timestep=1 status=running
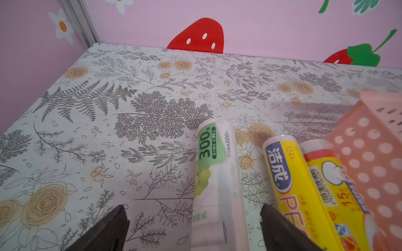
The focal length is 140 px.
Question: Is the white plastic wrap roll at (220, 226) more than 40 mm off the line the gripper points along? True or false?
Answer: False

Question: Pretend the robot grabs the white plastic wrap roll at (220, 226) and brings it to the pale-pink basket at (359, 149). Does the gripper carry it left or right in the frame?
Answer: right

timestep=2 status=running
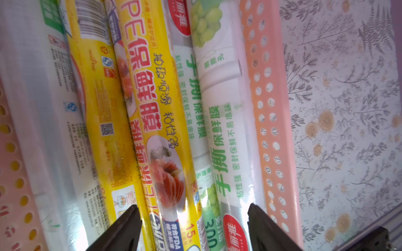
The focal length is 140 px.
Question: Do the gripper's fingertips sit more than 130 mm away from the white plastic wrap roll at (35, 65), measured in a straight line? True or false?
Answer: True

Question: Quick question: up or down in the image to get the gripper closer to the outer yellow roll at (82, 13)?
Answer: up

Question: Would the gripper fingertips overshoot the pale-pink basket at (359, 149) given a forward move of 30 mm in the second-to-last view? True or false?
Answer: False

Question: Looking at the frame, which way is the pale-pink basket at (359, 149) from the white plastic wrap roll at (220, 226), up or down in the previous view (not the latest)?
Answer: up

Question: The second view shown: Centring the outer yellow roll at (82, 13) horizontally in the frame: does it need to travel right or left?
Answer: right

